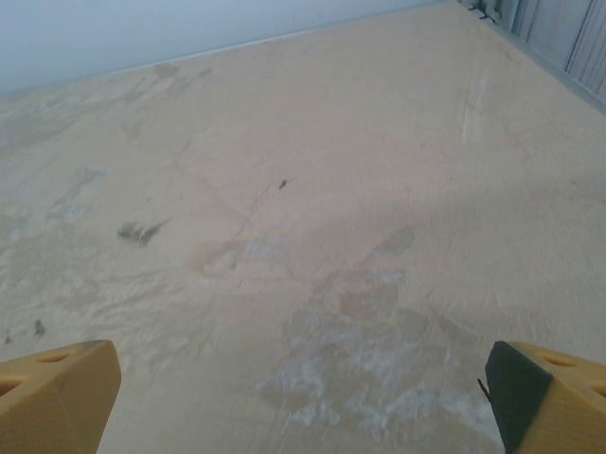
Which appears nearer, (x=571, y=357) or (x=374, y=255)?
(x=571, y=357)

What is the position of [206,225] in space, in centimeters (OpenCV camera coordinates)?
(-5.9, 0.1, 23.6)

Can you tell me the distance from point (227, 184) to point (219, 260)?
0.218 feet

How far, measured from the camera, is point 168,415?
0.527 feet

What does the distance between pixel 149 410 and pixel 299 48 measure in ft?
1.185

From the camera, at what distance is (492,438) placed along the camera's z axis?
13.7 cm

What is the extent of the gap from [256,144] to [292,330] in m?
0.160

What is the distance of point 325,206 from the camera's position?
0.759ft

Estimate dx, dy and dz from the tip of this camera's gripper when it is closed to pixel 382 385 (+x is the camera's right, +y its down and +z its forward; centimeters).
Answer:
(3.3, 3.4, 6.2)

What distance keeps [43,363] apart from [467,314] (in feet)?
0.527

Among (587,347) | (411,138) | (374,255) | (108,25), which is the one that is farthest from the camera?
(108,25)

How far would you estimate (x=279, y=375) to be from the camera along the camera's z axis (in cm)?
16.5

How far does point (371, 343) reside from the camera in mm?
169

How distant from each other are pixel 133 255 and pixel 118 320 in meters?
0.044

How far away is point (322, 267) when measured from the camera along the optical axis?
20.1cm

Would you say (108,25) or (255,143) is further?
(108,25)

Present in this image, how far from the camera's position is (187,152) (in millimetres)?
295

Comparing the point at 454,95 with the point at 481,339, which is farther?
the point at 454,95

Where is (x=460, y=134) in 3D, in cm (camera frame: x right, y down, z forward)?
(11.1, -6.3, 25.8)

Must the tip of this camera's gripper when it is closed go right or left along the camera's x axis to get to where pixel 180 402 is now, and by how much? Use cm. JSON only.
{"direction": "left", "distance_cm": 5.4}

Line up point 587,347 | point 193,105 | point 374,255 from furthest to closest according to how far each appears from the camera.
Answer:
point 193,105
point 374,255
point 587,347

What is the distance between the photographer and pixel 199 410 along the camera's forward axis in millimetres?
160

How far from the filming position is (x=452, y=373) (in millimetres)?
155

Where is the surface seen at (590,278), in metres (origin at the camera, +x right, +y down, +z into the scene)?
(0.136, 0.025, 0.173)

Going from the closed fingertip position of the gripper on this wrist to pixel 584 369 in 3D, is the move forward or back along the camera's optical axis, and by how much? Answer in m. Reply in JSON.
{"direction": "back", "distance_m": 0.018}

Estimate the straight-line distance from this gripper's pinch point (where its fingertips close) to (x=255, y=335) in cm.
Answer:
9.2

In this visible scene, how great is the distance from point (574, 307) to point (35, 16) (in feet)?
2.020
